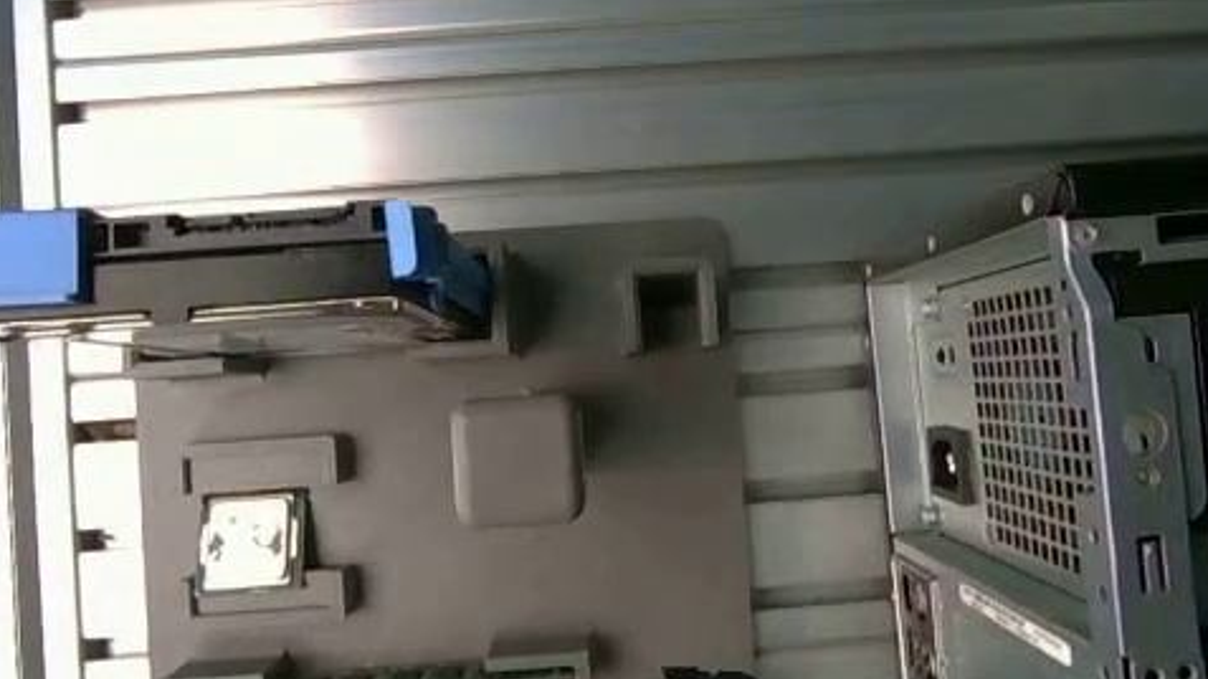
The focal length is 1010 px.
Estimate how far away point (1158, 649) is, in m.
0.202
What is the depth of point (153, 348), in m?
0.299
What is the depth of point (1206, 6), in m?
0.385
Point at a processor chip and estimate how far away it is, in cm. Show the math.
Position in the image: (249, 543)
Edges: (201, 542), (300, 542)
Span in the image = 300 - 201 = 99 px
Real span ≈ 3.4 cm
Distance = focal length · real span / span in the image = 1010 · 3.4 / 99 = 34.7 cm
